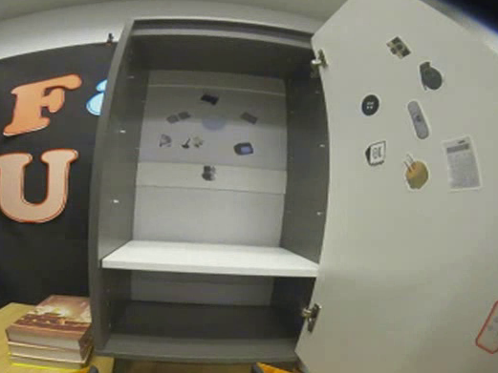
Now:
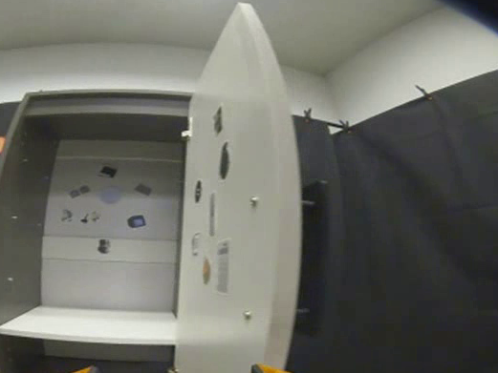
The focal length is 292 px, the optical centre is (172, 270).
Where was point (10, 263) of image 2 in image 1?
[115, 185]
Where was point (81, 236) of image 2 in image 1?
[183, 162]
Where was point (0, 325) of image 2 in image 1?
[105, 257]
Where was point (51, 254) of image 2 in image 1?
[147, 181]
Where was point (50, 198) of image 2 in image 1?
[144, 124]
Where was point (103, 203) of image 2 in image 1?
[206, 129]
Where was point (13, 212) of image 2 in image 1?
[122, 130]
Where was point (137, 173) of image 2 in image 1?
[240, 102]
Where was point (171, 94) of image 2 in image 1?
[283, 28]
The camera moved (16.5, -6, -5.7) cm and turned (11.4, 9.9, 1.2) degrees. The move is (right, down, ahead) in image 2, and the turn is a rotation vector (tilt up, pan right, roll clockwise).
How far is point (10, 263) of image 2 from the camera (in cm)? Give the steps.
In image 1: (115, 185)
Lens distortion: too large to triangulate
Estimated depth ≈ 58.0 cm
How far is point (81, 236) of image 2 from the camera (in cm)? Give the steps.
In image 1: (183, 162)
Lens distortion: too large to triangulate
Estimated depth ≈ 83.2 cm
